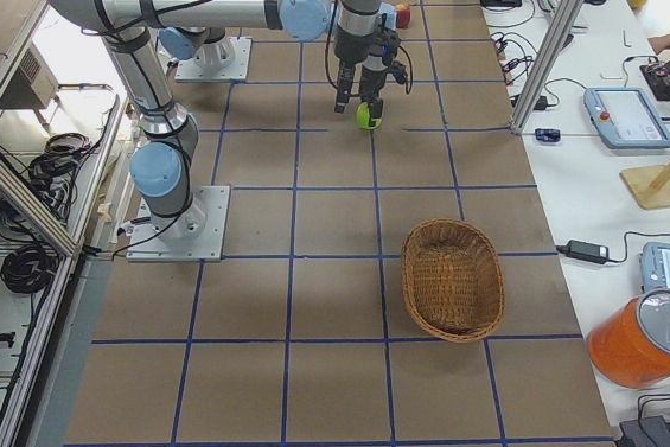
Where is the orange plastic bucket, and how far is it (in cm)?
(655, 336), 92.2 cm
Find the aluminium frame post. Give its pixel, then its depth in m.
(562, 26), 1.102 m
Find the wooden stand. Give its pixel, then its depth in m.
(655, 186), 1.367 m
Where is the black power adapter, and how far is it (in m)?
(586, 251), 1.254 m
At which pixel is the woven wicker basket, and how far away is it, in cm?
(453, 276), 112.9 cm
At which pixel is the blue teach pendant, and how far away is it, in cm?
(621, 117), 152.4 cm
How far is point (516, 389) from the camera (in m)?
1.000
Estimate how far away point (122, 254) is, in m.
1.189
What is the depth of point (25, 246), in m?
1.955
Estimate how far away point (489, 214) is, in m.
1.252
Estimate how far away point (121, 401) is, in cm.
99.8
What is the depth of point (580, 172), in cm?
143.0
